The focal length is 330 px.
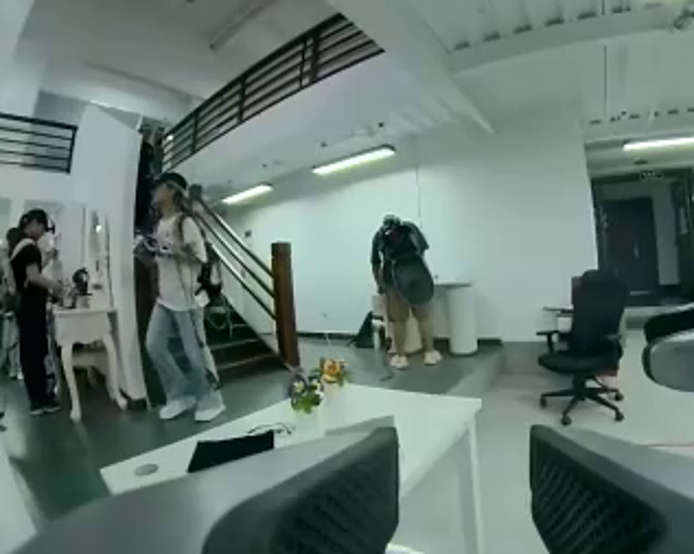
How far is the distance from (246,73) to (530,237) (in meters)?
4.251

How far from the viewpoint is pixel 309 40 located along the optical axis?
134.38 inches

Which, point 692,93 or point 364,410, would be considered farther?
point 692,93

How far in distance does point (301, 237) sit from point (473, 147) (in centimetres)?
267.3

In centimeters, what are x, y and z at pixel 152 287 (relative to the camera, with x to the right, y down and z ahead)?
(-158.0, 9.2, 269.3)

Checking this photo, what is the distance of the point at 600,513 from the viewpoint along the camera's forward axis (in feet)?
0.159

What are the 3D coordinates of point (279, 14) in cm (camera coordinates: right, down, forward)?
(-104.4, -317.2, 358.9)

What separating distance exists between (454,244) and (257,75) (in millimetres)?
3350

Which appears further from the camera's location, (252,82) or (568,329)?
(252,82)

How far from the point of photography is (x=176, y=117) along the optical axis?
573.3 centimetres

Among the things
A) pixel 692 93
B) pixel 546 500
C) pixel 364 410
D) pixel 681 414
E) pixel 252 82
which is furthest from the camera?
pixel 252 82

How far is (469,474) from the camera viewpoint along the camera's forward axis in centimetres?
83.5

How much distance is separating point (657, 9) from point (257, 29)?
4450 mm

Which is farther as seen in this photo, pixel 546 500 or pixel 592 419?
pixel 592 419

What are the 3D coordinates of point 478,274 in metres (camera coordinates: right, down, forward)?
(1.365, -0.017, 3.287)

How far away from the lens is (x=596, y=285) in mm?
2153

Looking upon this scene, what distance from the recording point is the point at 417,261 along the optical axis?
2672 millimetres

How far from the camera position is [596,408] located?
74.64 inches

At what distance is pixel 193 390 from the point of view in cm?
242.0

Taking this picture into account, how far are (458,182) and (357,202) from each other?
1.366 metres

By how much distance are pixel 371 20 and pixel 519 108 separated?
2.120 meters

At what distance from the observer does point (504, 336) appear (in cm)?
313.7

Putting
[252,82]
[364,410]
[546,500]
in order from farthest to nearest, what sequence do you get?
1. [252,82]
2. [364,410]
3. [546,500]
